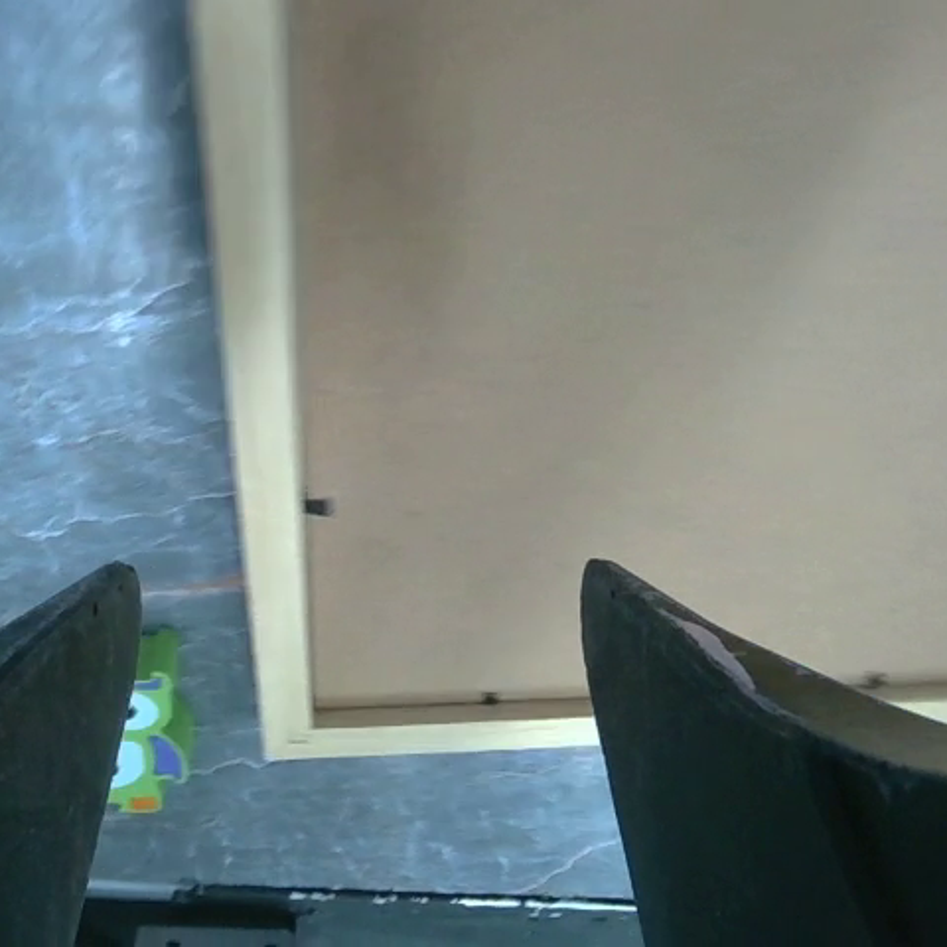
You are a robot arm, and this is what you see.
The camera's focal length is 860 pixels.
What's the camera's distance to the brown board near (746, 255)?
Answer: 19.9 cm
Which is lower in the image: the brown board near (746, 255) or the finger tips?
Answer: the finger tips
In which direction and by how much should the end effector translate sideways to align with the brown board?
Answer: 9.1 cm right
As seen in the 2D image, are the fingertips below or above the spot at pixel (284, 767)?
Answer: above
